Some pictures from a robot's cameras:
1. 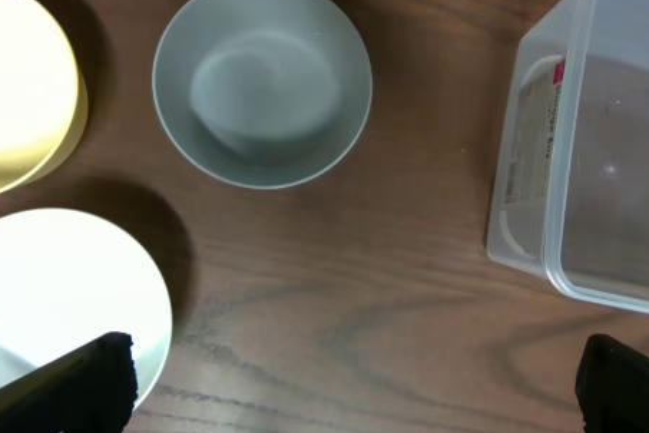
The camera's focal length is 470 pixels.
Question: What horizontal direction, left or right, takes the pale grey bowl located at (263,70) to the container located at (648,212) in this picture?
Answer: Right.

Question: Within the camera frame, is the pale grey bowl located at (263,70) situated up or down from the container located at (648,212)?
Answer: Up.

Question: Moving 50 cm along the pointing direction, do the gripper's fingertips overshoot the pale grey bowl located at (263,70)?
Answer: Yes.

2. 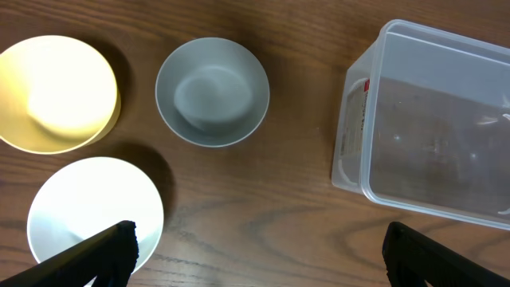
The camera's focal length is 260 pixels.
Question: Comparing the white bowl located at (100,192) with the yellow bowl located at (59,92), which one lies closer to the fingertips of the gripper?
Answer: The white bowl.

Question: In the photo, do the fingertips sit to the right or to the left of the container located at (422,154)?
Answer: Left.

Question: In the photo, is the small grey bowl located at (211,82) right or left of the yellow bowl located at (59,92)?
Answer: Right.

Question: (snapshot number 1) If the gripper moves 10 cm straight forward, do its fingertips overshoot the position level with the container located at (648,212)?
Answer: No.

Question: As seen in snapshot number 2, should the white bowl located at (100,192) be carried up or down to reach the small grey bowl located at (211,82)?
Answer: Up.

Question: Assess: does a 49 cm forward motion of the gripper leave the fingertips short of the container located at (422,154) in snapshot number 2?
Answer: No.

